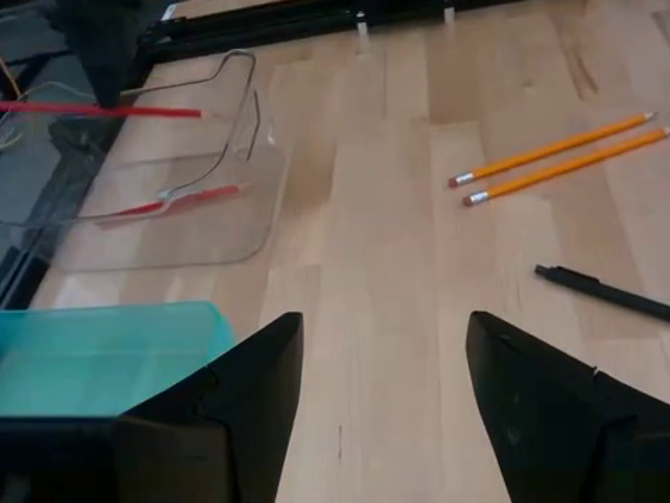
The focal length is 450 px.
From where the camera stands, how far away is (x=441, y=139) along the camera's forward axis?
0.438m

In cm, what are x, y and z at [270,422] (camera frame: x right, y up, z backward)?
(-1.1, -2.9, -7.8)

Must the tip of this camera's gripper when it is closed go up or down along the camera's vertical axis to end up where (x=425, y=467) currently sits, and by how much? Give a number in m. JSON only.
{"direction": "down", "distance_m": 0.115}

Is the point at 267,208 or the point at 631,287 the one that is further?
the point at 267,208

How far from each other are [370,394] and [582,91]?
356mm

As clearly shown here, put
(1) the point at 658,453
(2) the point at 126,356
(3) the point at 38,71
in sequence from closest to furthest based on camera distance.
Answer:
1. (1) the point at 658,453
2. (2) the point at 126,356
3. (3) the point at 38,71

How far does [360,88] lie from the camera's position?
0.516 m

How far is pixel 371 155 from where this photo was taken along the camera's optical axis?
0.448 meters

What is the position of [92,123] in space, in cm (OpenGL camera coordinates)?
(-28.6, 15.1, -54.0)

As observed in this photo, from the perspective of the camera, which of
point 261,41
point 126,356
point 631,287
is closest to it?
point 631,287

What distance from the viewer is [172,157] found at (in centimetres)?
52.3

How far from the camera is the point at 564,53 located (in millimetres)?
470

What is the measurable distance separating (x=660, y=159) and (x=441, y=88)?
219 millimetres

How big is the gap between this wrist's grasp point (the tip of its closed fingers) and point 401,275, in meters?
0.256

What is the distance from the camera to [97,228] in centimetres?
47.9

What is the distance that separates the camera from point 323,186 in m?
0.439

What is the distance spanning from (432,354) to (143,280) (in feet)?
0.898

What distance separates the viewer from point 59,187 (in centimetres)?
48.5

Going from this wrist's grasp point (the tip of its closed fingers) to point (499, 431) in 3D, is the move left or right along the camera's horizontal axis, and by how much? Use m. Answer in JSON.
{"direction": "right", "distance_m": 0.019}

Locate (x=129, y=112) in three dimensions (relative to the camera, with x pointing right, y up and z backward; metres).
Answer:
(-0.264, 0.178, -0.586)

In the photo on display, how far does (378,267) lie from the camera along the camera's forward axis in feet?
1.217

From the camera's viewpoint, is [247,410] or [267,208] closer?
[247,410]

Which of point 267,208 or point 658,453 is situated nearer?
point 658,453

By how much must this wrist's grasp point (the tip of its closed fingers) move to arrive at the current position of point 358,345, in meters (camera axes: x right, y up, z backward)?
(0.004, -0.050, -0.227)

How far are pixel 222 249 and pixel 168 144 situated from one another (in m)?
0.193

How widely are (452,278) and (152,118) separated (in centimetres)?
44.1

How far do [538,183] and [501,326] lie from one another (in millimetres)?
326
